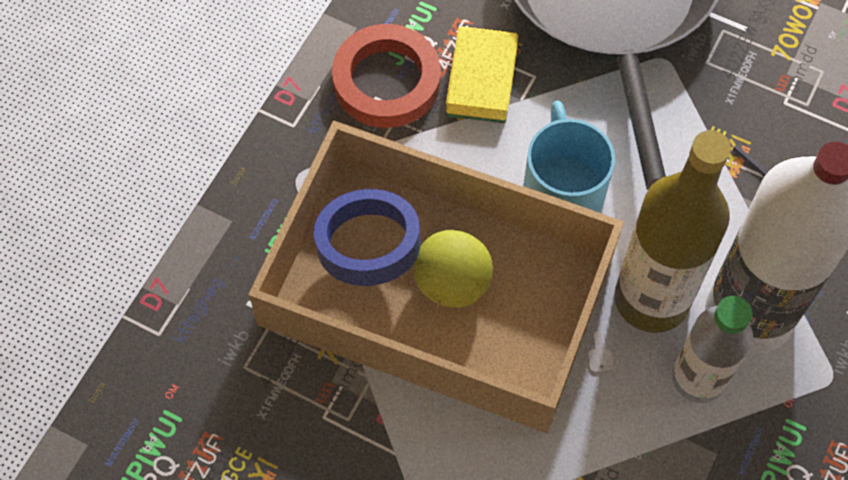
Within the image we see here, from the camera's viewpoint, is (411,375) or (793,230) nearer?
(793,230)

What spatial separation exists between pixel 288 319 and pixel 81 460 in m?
0.233

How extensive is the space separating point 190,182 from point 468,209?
843 millimetres

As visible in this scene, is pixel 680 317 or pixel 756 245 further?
pixel 680 317

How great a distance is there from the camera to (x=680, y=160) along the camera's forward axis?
1414mm

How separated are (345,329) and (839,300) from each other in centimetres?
49.1

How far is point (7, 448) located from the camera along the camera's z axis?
1937 millimetres

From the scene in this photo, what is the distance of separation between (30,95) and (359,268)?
3.657 feet

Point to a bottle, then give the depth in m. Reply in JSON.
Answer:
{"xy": [675, 239], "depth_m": 1.157}

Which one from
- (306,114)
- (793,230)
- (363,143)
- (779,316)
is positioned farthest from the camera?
(306,114)

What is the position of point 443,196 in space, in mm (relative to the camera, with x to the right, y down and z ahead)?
(20, -44, 1383)

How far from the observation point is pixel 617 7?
4.893ft

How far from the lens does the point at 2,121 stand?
85.30 inches

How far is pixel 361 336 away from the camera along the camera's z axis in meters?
1.248

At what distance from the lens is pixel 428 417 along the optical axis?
1.294 m

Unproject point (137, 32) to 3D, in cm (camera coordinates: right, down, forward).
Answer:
(-46.9, -34.0, 224.0)

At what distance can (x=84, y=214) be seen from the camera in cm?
209.6

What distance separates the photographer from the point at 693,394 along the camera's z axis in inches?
50.60
